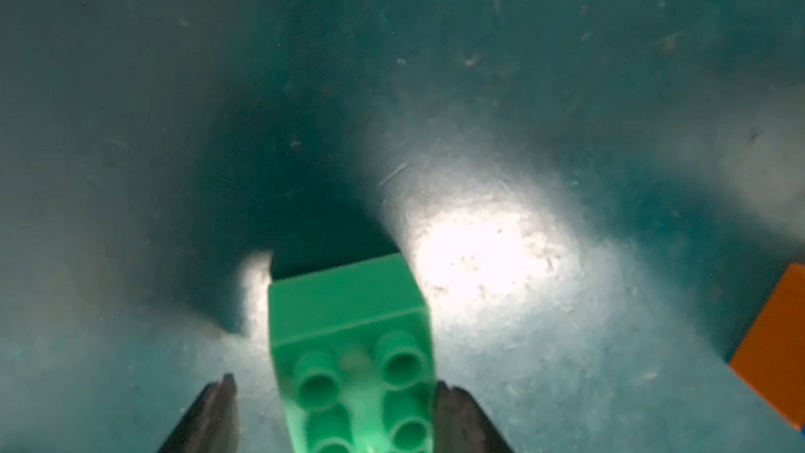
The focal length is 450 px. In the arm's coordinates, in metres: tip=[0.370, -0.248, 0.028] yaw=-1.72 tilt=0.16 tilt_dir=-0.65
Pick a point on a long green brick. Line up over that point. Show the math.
Long green brick: at (357, 439)
Where the gripper would land: (339, 416)
Gap right in the image ≈ 0.004 m
Gap up in the image ≈ 0.003 m
Image right, in the arm's axes = (cos(yaw), sin(yaw)) = (cos(-1.72), sin(-1.72)) = (-0.149, -0.989)
Image up, in the arm's axes = (-sin(yaw), cos(yaw)) = (0.989, -0.149)
Move = gap right × image right + gap up × image up = 0.004 × (-0.149, -0.989) + 0.003 × (0.989, -0.149) = (0.002, -0.004) m
New position = tip + move = (0.370, -0.248) + (0.002, -0.004) = (0.372, -0.252) m
Length of the move = √(0.002² + (-0.004)²) = 0.004 m
Lined up before moving (within 0.02 m)? 0.004 < 0.02, so yes
